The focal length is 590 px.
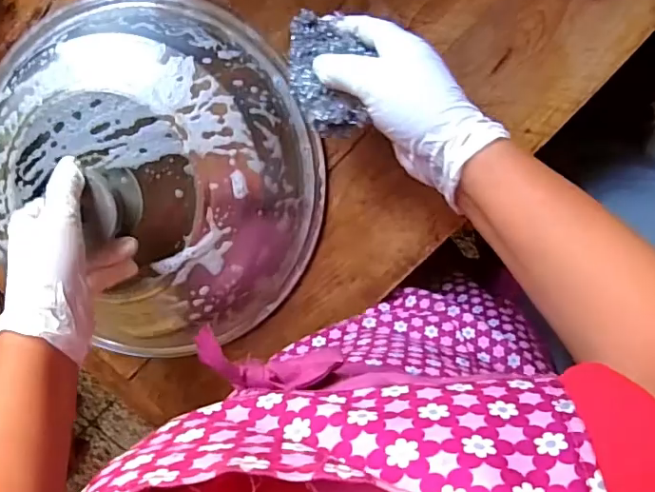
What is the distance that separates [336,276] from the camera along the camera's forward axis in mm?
499

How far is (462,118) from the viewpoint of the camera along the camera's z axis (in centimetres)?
32.7

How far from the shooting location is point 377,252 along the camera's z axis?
1.611ft

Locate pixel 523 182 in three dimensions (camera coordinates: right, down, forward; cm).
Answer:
(10.6, -3.5, 30.2)

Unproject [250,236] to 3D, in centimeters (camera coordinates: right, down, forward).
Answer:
(-5.8, -0.7, 43.9)

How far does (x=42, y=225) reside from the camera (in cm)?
34.0

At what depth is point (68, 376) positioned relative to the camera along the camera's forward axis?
0.311m

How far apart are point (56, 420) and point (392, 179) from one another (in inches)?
12.26

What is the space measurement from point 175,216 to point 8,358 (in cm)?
16.7

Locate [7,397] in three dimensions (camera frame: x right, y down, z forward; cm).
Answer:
(-17.1, 8.0, 27.5)

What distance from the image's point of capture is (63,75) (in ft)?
1.324

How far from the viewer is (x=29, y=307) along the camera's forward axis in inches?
12.00

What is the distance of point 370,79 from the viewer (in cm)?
35.0

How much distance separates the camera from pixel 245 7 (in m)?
0.440
